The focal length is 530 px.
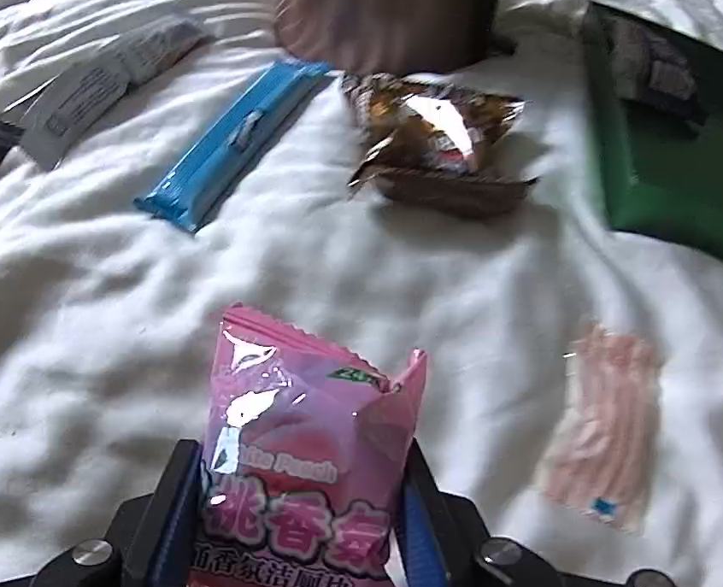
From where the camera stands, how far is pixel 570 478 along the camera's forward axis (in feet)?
0.553

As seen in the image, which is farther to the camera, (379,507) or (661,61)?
(661,61)

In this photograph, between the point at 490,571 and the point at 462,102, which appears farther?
the point at 462,102

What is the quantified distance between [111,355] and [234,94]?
0.167m

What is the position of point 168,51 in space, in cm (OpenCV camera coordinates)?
(-11.8, -15.6, 29.5)

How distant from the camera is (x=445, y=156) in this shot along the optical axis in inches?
8.61

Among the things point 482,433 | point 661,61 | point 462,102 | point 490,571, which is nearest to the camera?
point 490,571

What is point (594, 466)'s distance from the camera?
6.73 inches

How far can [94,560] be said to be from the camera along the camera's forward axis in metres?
0.066

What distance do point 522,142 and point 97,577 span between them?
0.266 metres

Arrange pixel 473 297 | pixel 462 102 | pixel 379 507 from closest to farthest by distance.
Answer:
pixel 379 507 < pixel 473 297 < pixel 462 102

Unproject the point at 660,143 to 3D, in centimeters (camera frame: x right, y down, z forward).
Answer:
(18.8, -9.4, 28.2)

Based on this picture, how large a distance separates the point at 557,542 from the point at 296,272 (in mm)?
140

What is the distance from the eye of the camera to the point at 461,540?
3.13 inches

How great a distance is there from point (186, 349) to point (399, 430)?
4.40 inches

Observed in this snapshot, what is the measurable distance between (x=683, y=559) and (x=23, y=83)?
1.437ft

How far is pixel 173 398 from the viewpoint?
179 millimetres

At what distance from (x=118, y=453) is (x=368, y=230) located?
0.434 ft

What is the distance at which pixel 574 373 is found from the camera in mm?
191

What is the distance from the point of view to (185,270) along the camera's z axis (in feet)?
0.681

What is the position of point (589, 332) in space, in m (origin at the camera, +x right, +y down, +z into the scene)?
(0.094, 0.015, 0.202)

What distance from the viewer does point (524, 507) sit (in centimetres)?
16.2

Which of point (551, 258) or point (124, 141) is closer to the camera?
point (551, 258)
